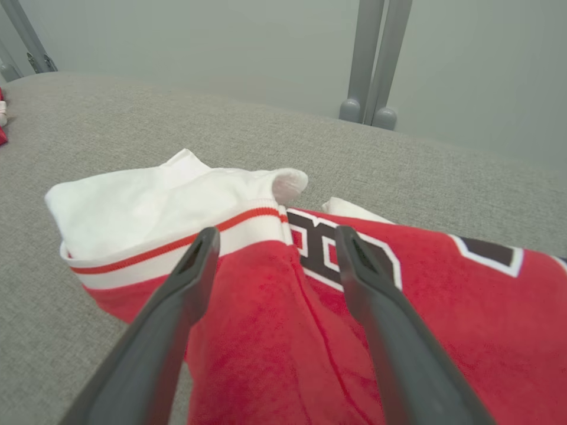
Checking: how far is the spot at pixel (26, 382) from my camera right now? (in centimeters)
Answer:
Roughly 13.1 centimeters
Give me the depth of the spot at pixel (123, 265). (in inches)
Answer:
Roughly 5.0 inches
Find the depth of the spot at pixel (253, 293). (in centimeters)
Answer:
Roughly 10.7 centimeters
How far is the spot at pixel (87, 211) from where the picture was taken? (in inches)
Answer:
Roughly 5.7 inches
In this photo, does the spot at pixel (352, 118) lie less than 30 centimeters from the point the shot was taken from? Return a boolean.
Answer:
False
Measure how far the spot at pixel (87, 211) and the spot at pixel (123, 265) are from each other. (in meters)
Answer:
Roughly 0.041 meters
